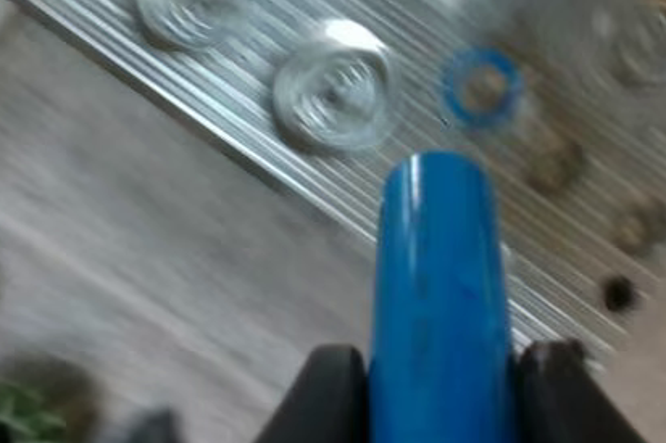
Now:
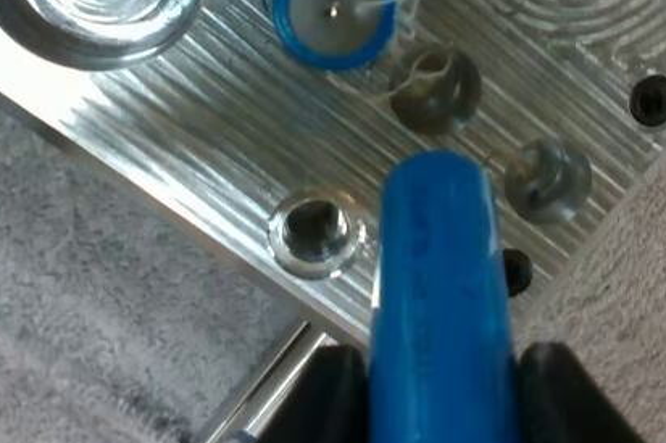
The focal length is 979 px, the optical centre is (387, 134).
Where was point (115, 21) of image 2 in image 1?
[345, 133]
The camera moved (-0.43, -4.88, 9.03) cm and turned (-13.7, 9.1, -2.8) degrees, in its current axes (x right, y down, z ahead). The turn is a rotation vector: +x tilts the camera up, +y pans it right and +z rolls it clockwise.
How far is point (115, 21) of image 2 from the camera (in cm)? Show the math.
In image 1: (345, 133)
Lens distortion: small
With the camera's turn undone = (345, 133) rotated by (13.7, -9.1, 2.8) degrees = (188, -115)
Disparity in y = -115 − 21 = -136 px
Pixels from centre = -115 − 134 = -249 px
Depth = (focal length × move down − pixels from centre × move ahead) / disparity = (979 × (-4.88) − (-249) × 9.03) / (-136) = (-4777.52 − (-2248.47)) / (-136) = -2529.05 / (-136) = 18.6 cm
